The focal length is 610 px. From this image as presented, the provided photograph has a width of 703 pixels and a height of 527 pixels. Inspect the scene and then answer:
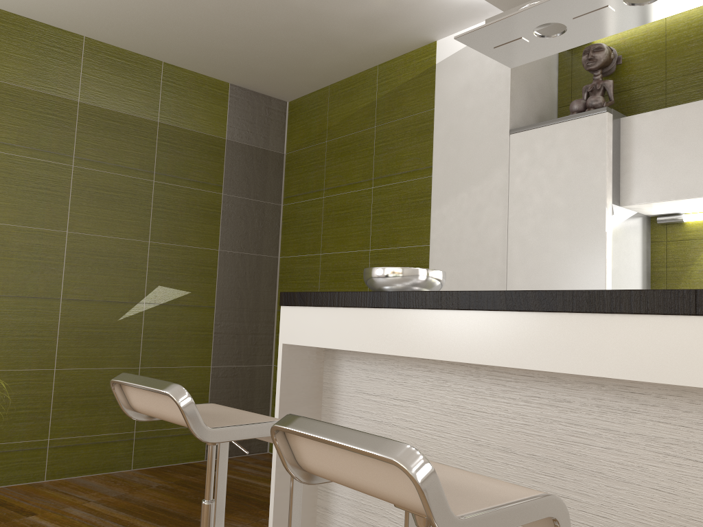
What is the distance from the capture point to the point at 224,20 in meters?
3.58

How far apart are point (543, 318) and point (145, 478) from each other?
3121 mm

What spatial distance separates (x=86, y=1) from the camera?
11.2 ft

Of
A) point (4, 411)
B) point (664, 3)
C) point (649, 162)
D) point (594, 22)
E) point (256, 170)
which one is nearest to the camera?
point (664, 3)

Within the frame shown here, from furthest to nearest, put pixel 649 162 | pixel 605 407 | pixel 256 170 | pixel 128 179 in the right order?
pixel 256 170 > pixel 128 179 > pixel 649 162 > pixel 605 407

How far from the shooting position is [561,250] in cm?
295

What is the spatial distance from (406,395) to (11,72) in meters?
3.09

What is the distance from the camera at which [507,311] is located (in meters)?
1.56

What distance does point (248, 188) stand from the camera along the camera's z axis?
4.61 meters

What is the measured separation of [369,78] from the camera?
13.6 ft

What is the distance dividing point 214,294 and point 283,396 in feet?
7.34

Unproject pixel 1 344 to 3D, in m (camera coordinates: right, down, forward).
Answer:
(-2.01, 0.46, 3.49)

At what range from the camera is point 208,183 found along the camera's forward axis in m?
4.39

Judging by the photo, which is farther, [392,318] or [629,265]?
[629,265]

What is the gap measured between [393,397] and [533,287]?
125 cm

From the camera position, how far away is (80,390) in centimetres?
376

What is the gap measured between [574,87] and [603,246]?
1.18 metres

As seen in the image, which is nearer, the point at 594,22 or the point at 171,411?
the point at 171,411

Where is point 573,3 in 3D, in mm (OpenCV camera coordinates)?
(645, -757, 1769)

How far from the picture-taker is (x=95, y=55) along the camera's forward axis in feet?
12.8

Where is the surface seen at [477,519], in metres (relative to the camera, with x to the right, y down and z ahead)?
(0.20, 0.41, 0.97)

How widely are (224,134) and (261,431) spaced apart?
3.21m

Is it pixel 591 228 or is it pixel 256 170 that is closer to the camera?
pixel 591 228
